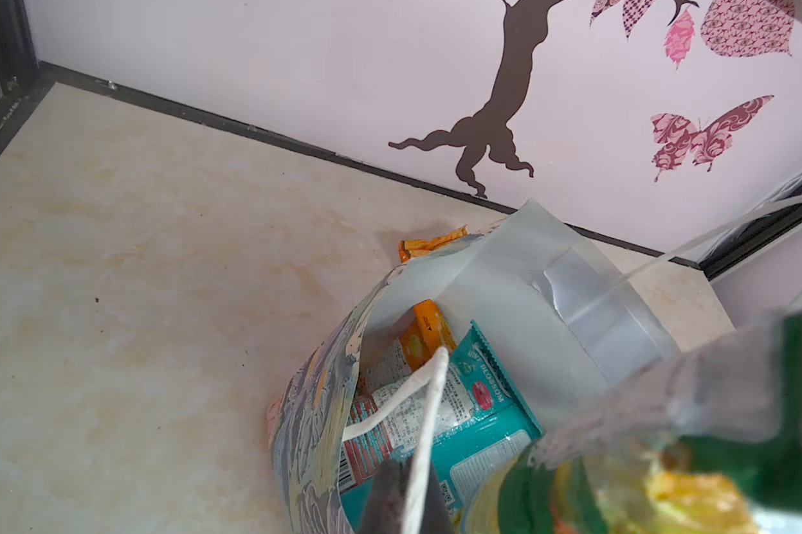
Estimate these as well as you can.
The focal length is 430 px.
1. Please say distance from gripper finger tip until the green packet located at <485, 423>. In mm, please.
207
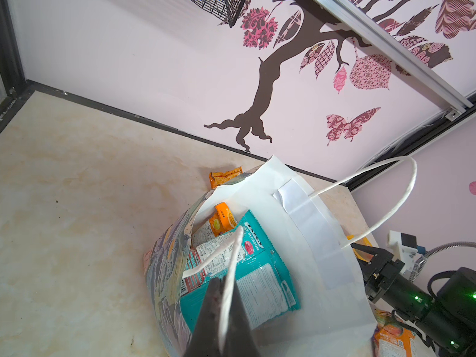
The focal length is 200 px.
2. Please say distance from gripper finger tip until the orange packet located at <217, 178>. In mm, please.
432
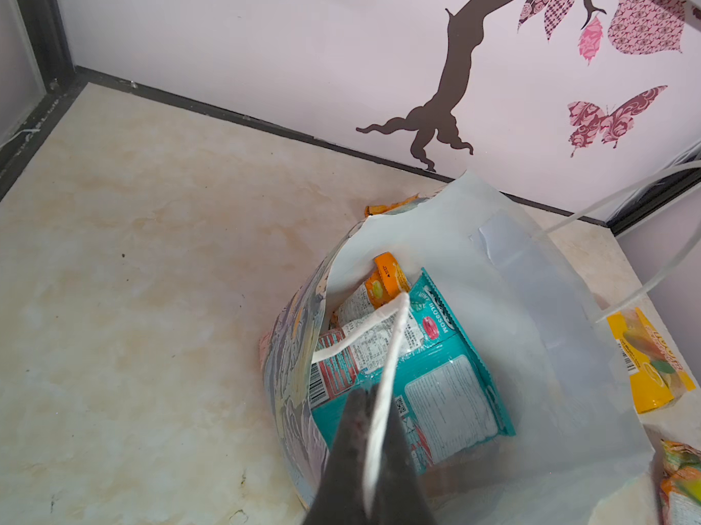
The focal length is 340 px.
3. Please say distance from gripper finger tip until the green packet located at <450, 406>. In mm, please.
202
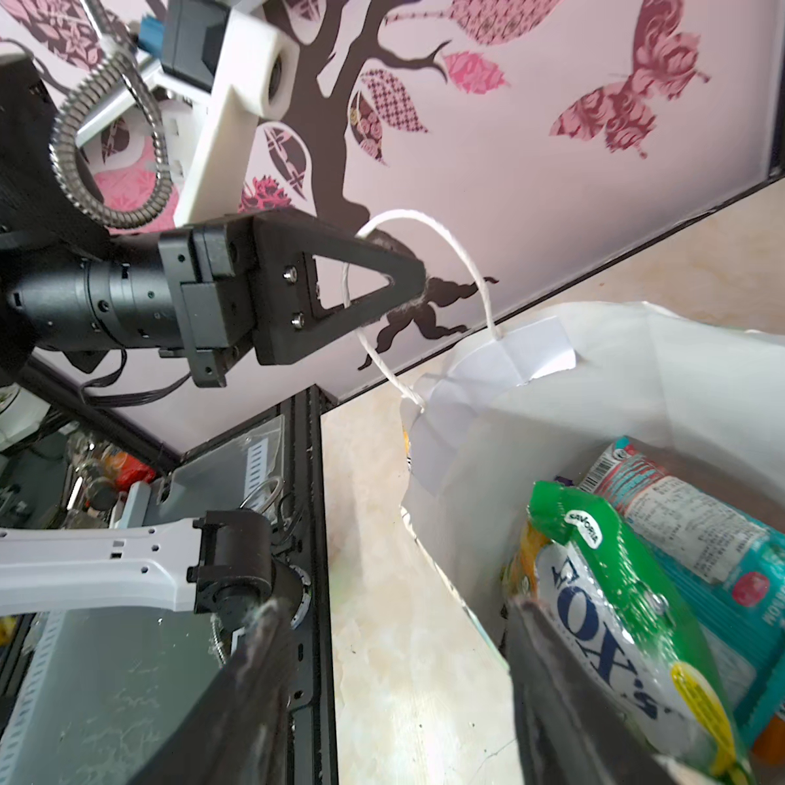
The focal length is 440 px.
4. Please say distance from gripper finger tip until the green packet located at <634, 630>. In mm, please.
146
